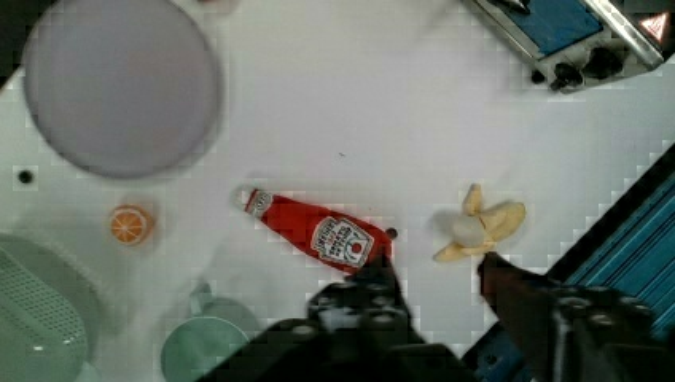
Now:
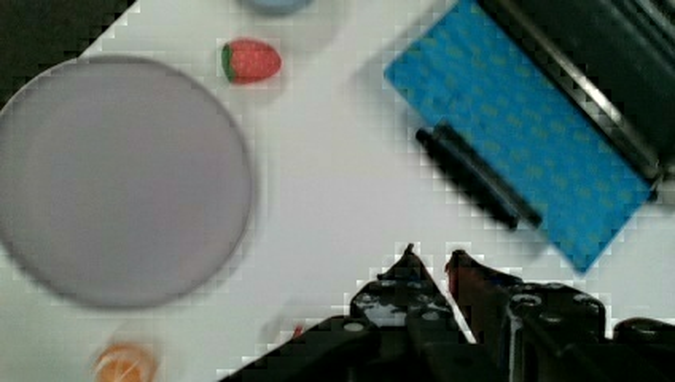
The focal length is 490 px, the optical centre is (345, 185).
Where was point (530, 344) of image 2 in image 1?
on the gripper
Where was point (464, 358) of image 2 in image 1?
on the gripper
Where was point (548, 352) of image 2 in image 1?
on the gripper
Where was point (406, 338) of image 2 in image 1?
on the gripper
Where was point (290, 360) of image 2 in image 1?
on the gripper
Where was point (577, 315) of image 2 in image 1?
on the gripper
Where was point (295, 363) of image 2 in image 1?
on the gripper
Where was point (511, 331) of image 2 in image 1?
on the gripper
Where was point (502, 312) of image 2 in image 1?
on the gripper
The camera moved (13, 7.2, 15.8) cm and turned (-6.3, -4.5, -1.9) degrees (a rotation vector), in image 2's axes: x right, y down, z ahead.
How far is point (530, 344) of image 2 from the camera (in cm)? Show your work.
Match in image 1: it moves with the camera, so can't triangulate
Depth ≈ 11.0 cm
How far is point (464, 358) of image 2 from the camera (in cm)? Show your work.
Match in image 1: it moves with the camera, so can't triangulate
Depth ≈ 8.3 cm
